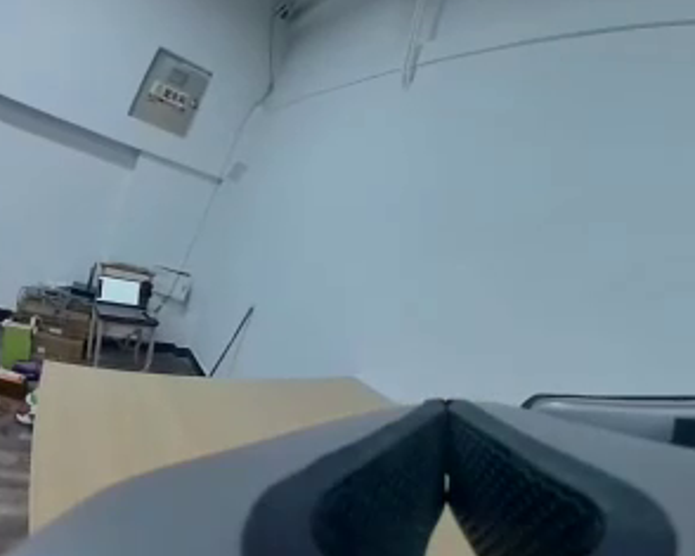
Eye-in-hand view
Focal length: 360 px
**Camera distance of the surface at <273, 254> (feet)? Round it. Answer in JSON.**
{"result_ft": 7}

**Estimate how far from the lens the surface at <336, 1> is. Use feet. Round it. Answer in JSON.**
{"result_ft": 7}

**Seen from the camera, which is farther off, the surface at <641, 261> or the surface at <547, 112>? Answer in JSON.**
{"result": "surface at <547, 112>"}

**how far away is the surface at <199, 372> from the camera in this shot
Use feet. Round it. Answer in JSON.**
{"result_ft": 9}

